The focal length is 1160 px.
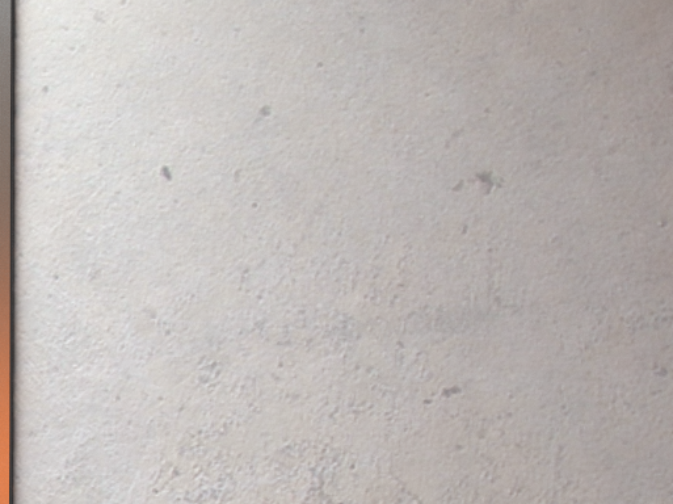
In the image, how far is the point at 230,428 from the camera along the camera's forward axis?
154 cm

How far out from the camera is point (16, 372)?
1.56m

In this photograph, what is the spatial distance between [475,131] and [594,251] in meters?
0.22

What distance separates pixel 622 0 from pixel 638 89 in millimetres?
123

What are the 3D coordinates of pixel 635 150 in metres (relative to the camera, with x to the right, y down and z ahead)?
(0.40, -0.13, 1.57)

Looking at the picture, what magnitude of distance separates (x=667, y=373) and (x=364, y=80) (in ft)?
1.83

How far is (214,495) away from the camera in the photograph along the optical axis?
1526 mm

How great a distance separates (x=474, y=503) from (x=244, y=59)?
672mm

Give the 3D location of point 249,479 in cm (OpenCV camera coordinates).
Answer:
(-12, 30, 153)

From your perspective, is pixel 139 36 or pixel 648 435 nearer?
pixel 648 435

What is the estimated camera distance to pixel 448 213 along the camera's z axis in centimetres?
156

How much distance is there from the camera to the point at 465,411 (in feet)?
5.01

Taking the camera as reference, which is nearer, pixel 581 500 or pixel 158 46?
pixel 581 500

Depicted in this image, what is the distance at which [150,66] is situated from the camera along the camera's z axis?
1.61m

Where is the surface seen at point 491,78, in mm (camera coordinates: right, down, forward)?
(207, -232, 1588)

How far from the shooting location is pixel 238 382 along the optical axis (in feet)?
5.07

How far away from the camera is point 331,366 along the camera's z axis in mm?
1543

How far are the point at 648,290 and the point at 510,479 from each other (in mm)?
306

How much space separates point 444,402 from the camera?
1530mm

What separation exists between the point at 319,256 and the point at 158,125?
0.94 ft
